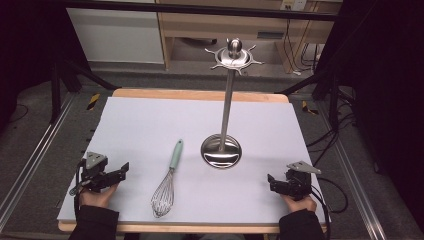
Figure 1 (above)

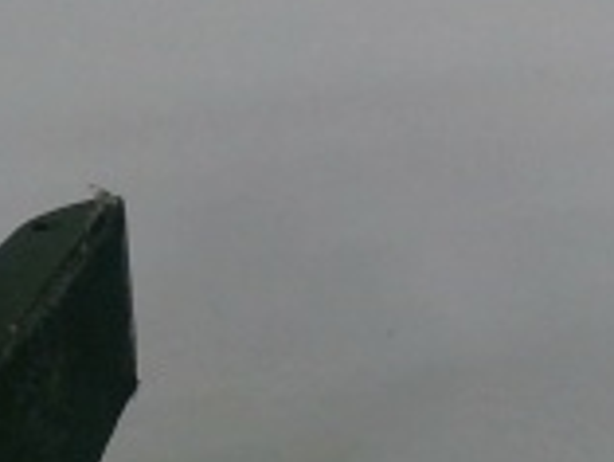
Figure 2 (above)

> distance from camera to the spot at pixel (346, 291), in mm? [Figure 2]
~156 mm
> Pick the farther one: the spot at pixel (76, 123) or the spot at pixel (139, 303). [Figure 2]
The spot at pixel (76, 123)
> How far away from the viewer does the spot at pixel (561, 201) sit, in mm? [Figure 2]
~169 mm
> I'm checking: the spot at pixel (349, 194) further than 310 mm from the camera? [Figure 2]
No
